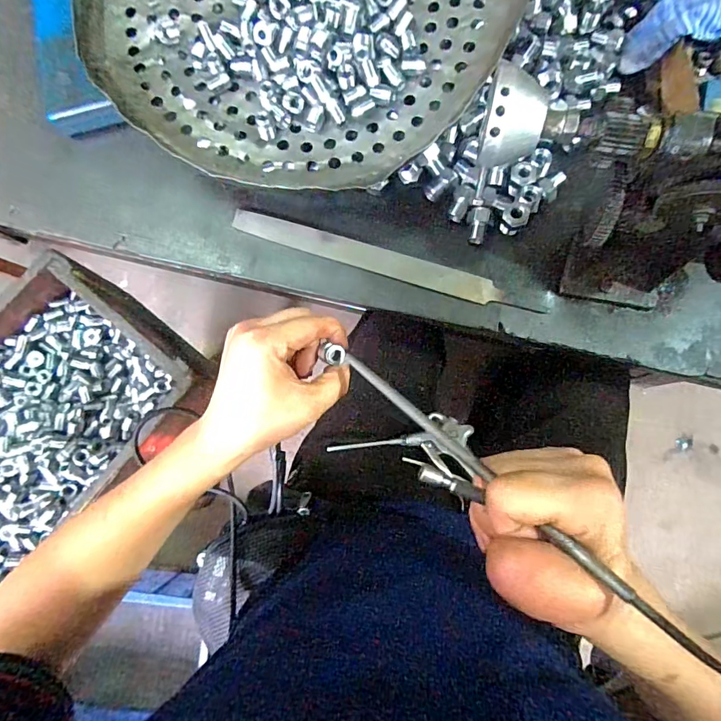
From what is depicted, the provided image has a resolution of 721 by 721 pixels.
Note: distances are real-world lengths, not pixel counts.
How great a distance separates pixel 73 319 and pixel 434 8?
1.693 ft

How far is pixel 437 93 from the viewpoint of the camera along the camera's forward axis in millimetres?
382

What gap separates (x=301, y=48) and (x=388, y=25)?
84 mm

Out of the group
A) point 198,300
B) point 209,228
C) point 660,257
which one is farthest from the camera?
point 198,300

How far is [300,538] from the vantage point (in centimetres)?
45.9

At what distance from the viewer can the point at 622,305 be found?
39.4cm

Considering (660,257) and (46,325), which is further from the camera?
(46,325)

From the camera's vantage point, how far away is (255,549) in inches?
17.81

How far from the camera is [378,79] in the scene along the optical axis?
37.5cm

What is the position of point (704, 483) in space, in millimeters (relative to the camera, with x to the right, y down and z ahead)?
(720, 257, 922)

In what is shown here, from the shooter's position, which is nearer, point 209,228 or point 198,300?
point 209,228

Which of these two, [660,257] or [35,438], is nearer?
[660,257]

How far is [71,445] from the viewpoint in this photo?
493mm

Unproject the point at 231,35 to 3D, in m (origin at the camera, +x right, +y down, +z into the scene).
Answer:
(-0.112, -0.282, 0.386)

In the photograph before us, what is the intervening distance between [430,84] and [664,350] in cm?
31.2

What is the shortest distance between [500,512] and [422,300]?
254 millimetres

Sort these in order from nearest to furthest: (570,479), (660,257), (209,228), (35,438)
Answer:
(570,479) → (660,257) → (209,228) → (35,438)

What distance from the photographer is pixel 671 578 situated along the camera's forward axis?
2.946 ft

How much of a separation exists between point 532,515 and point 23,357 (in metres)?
0.578

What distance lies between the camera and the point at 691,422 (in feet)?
3.023

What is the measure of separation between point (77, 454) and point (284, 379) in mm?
339

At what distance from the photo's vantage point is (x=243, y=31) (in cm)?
37.7

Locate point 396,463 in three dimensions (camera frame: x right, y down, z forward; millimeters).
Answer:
(42, 116, 507)
